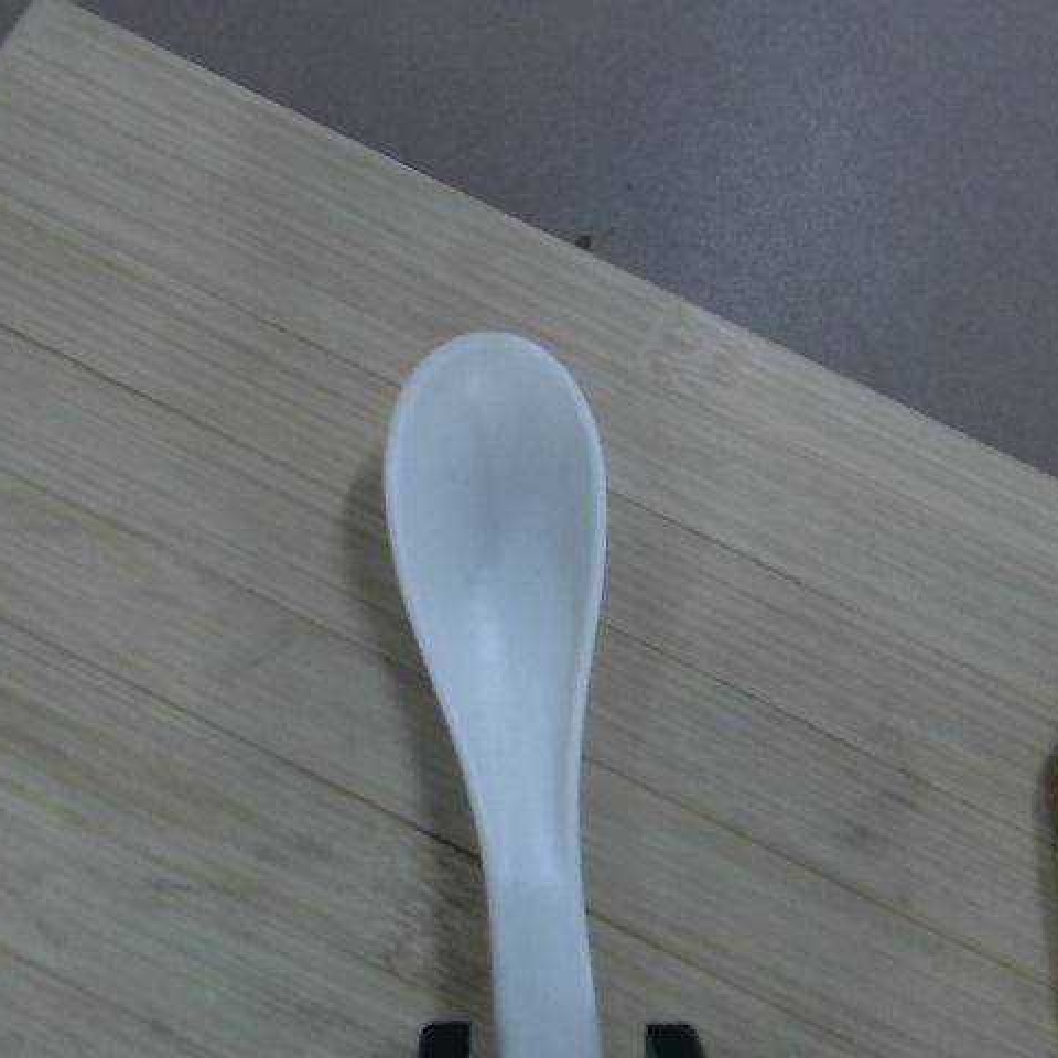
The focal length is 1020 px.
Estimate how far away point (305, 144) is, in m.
0.20
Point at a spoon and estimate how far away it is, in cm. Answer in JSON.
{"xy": [497, 479], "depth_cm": 16.9}
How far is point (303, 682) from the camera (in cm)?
17.5
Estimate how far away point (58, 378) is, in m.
0.18
